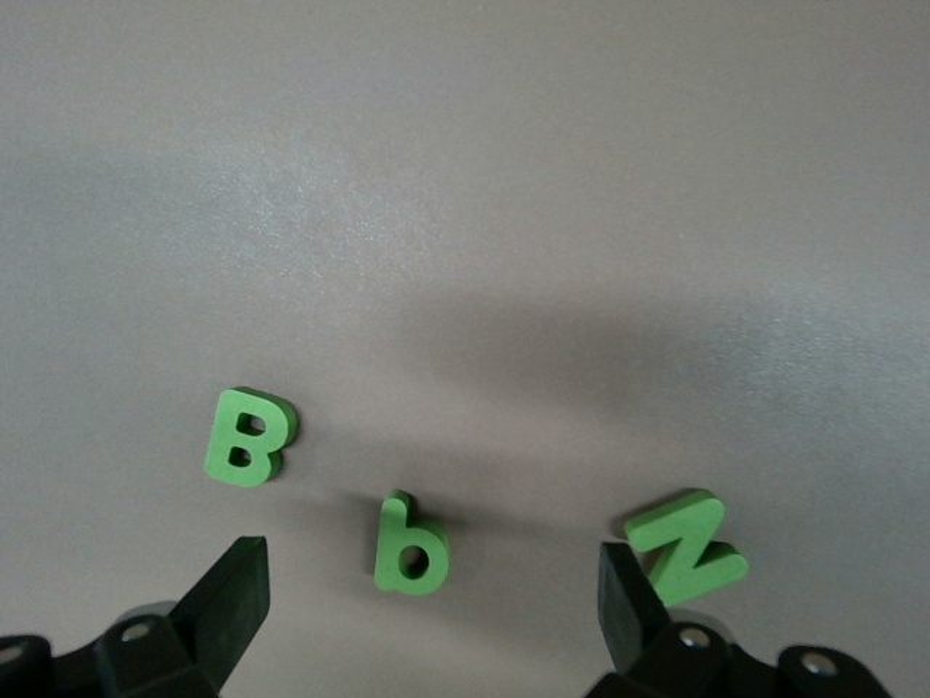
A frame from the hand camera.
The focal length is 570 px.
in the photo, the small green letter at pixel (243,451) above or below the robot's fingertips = above
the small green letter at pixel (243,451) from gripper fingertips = 7.9 centimetres
